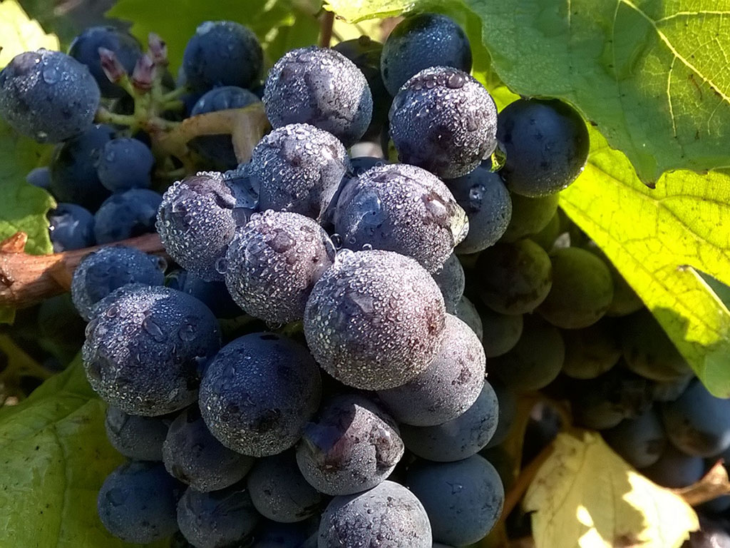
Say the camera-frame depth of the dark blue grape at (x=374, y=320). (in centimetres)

10.9 centimetres.

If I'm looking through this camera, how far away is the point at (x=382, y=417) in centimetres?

I'd estimate 12.6 centimetres.

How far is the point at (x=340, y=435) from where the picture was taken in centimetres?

Close to 12.2 centimetres.

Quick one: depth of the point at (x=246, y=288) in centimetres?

Roughly 11.7 centimetres.

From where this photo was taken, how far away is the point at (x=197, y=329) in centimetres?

About 12.5 centimetres from the camera.

